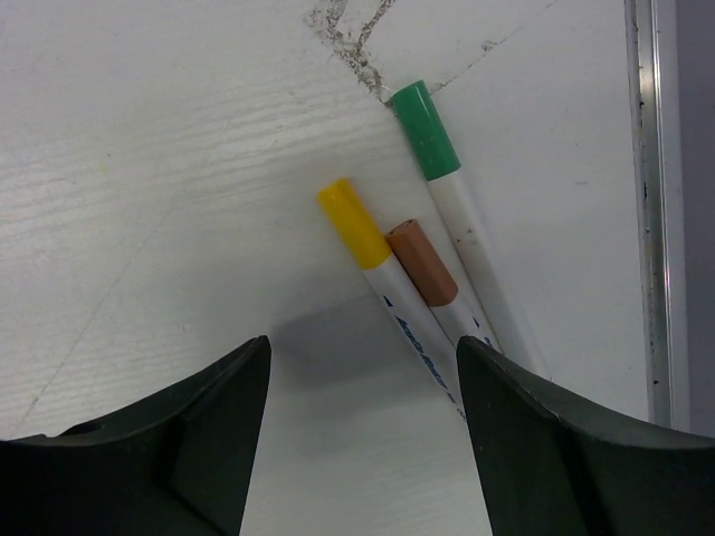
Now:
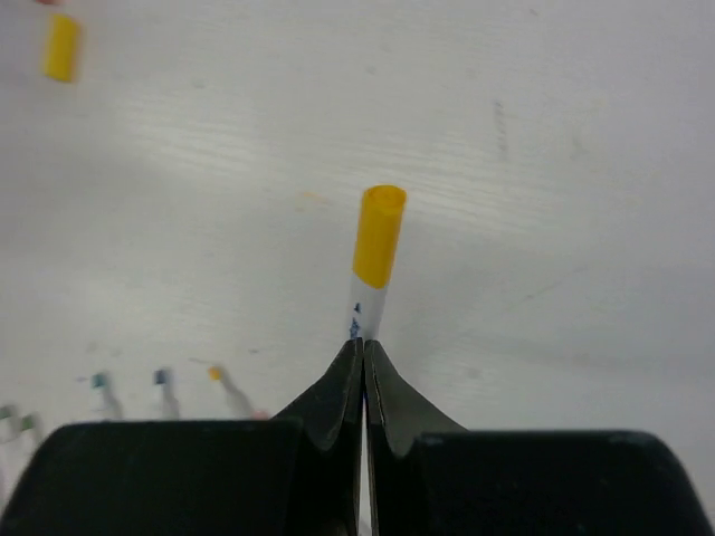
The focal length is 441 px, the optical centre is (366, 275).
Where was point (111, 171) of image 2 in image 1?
out of view
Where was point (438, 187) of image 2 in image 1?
out of view
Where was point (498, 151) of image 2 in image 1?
out of view
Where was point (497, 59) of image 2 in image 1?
out of view
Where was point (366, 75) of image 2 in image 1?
out of view
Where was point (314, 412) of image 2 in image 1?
on the gripper
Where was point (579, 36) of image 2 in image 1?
out of view
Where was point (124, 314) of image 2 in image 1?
out of view
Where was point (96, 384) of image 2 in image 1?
out of view
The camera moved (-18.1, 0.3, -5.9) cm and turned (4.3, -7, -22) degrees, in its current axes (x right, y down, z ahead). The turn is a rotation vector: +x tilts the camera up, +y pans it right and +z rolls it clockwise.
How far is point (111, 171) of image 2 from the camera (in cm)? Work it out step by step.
Same point in image 1: out of view, so can't triangulate
Depth ≈ 22.8 cm
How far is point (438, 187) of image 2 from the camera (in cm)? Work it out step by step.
Same point in image 1: out of view, so can't triangulate
Depth ≈ 21.9 cm
